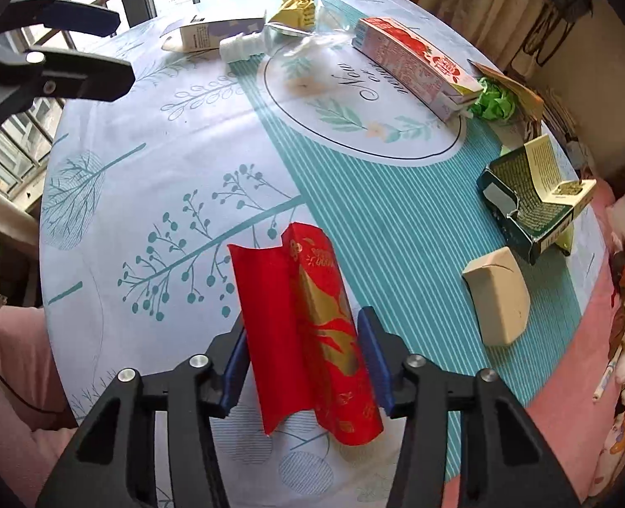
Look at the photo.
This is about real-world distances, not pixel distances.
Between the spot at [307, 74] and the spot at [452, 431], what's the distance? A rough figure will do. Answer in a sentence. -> Between the spot at [307, 74] and the spot at [452, 431], the distance is 27 cm.
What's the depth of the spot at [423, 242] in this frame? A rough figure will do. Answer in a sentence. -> Looking through the camera, the spot at [423, 242] is about 14 cm away.
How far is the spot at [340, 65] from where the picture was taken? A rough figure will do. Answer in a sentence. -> The spot at [340, 65] appears at a camera distance of 17 cm.
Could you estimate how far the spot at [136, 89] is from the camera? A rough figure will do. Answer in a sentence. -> The distance from the camera to the spot at [136, 89] is 15 cm.
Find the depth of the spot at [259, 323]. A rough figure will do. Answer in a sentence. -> The spot at [259, 323] lies at roughly 10 cm from the camera.
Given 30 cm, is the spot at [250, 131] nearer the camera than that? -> Yes.
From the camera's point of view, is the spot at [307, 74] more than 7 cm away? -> Yes.
